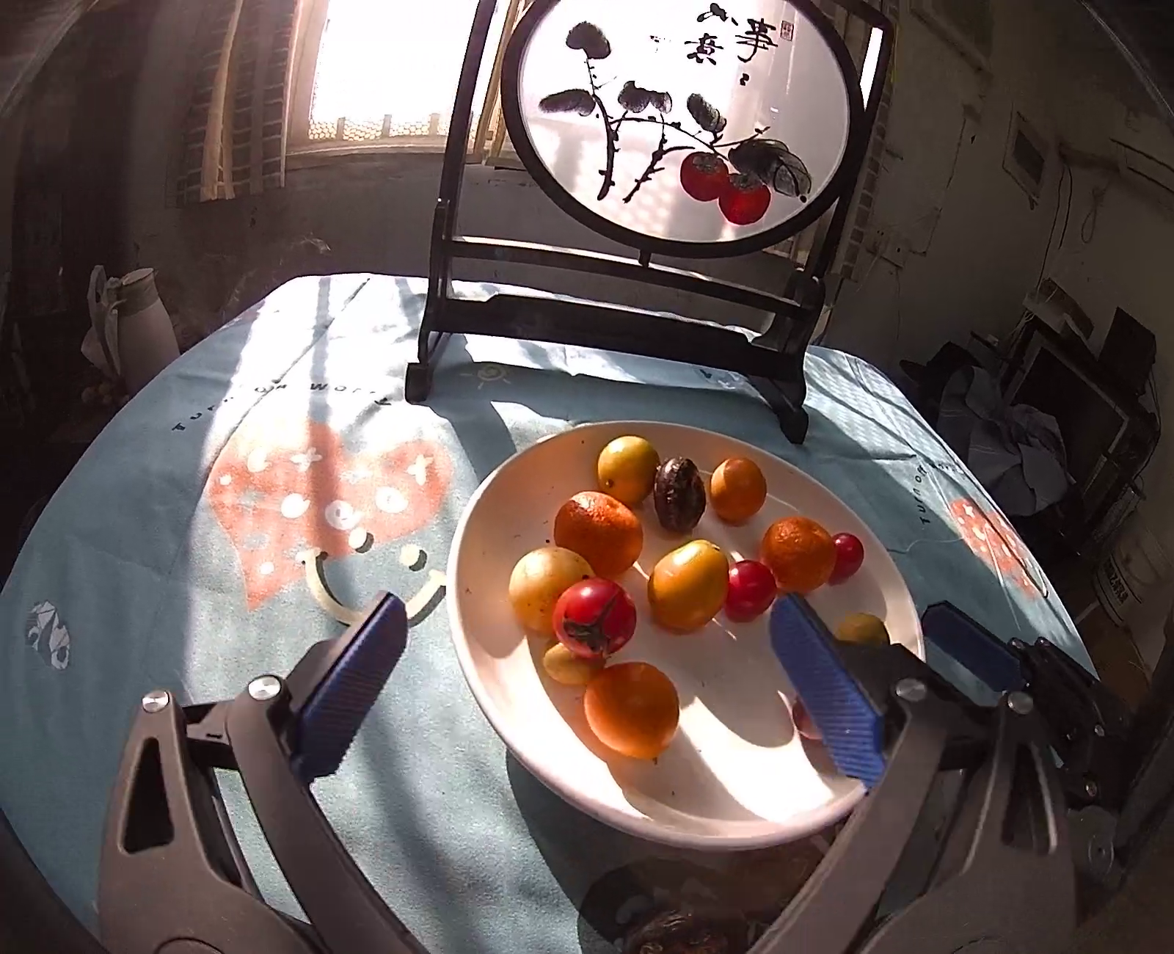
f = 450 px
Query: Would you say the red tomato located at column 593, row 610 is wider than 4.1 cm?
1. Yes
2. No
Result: 2
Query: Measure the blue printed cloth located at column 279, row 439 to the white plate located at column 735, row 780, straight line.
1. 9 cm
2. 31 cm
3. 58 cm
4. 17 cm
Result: 2
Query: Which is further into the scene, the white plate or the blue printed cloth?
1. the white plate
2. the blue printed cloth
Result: 2
